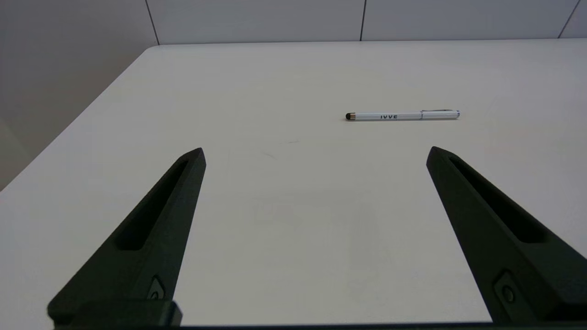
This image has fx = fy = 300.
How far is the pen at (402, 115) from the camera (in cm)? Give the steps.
Actual size ≈ 14.1 cm
Opposite edges: (346, 117), (460, 113)
Size in pixels = sqrt((460 - 346)^2 + (117 - 113)^2) = 114 px
Depth = focal length * actual size / size in pixels = 300 * 14.1 / 114 = 37.1 cm
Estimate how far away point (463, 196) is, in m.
0.095
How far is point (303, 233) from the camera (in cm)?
24.0
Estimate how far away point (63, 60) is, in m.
0.600
